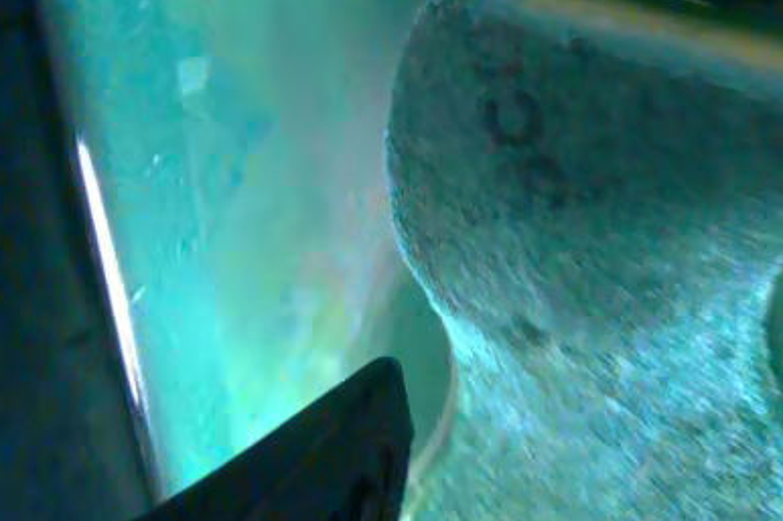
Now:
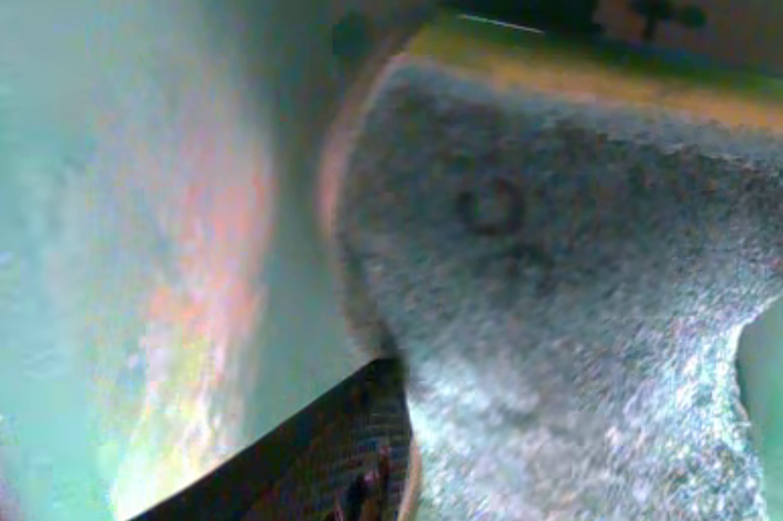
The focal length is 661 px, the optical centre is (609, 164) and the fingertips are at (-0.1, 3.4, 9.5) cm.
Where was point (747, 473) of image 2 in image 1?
[769, 440]
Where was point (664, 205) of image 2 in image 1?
[672, 130]
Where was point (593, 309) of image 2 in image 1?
[600, 226]
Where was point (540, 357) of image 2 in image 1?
[551, 271]
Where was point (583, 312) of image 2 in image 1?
[590, 229]
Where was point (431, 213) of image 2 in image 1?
[462, 120]
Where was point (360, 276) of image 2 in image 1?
[406, 179]
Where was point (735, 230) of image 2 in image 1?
[746, 165]
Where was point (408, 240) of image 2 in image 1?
[443, 144]
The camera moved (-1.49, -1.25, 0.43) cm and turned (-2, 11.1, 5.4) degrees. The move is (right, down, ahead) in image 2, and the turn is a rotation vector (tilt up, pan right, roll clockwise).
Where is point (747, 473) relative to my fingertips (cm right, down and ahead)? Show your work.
In image 1: (769, 440)
Lens distortion: small
Corrected for the turn = (769, 440) rotated by (2, -11.1, -5.4) degrees = (660, 396)
Shift in x = 660 − 747 = -87 px
Pixels from centre = 660 − 609 = 51 px
Depth = (focal length × move right − pixels from centre × move ahead) / shift = (661 × (-1.49) − 51 × 0.43) / (-87) = (-984.89 − 21.93) / (-87) = -1006.82 / (-87) = 11.6 cm
Right of the camera = (x − centre x) × depth / focal length = (747 − 609) × 11.6 / 661 = 2.4 cm
Down from the camera = (y − centre y) × depth / focal length = (473 − 164) × 11.6 / 661 = 5.4 cm
Offset = (right, down, depth) − fingertips = (2.4, 5.4, 11.6) − (-0.1, 3.4, 9.5) = (2.5, 2.0, 2.1) cm
Between the fingers? no
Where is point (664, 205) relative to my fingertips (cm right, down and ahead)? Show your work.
In image 1: (672, 130)
Lens distortion: small
Corrected for the turn = (672, 130) rotated by (2, -11.1, -5.4) degrees = (539, 107)
Shift in x = 539 − 664 = -125 px
Pixels from centre = 539 − 609 = -70 px
Depth = (focal length × move right − pixels from centre × move ahead) / shift = (661 × (-1.49) − (-70) × 0.43) / (-125) = (-984.89 − (-30.1)) / (-125) = -954.79 / (-125) = 7.6 cm
Right of the camera = (x − centre x) × depth / focal length = (664 − 609) × 7.6 / 661 = 0.6 cm
Down from the camera = (y − centre y) × depth / focal length = (205 − 164) × 7.6 / 661 = 0.5 cm
Offset = (right, down, depth) − fingertips = (0.6, 0.5, 7.6) − (-0.1, 3.4, 9.5) = (0.7, -2.9, -1.9) cm
Between the fingers? no
